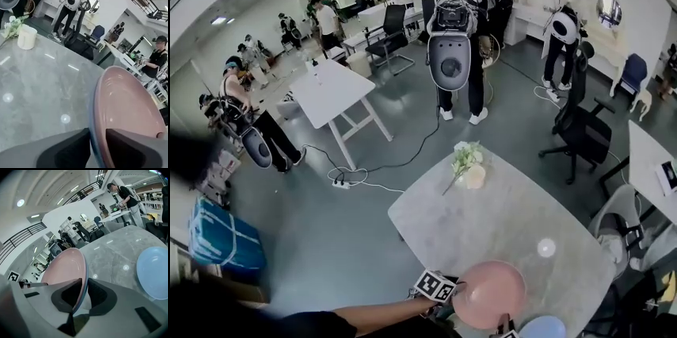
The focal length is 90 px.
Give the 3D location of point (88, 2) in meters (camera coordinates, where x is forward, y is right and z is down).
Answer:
(1.071, 0.032, -1.189)

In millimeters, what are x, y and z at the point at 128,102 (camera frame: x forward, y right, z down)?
(165, 88, 38)

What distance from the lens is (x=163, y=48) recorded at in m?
1.12

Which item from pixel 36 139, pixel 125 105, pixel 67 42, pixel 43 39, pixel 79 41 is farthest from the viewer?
pixel 79 41

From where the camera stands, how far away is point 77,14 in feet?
8.84

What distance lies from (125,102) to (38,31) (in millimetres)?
2691

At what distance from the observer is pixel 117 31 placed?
14.839 feet

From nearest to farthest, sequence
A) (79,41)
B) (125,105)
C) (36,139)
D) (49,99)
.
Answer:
(125,105)
(36,139)
(49,99)
(79,41)

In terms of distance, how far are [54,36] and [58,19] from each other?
0.53 meters

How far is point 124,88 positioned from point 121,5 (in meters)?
3.98

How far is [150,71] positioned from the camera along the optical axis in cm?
133.2

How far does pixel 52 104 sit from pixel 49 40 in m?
0.48

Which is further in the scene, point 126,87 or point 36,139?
point 36,139

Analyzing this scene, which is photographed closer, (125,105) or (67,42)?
(125,105)

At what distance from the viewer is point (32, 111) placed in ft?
0.88

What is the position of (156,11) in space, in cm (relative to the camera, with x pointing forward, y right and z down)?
(345.7, 398.8, -425.5)

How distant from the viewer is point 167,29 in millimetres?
2466

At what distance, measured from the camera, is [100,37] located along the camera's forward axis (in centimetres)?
330.2

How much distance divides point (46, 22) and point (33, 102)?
11.400 ft

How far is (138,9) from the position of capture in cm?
346.0

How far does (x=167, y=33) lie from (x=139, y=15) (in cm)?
208.1

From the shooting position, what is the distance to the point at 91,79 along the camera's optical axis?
0.55m

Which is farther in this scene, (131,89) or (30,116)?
(30,116)
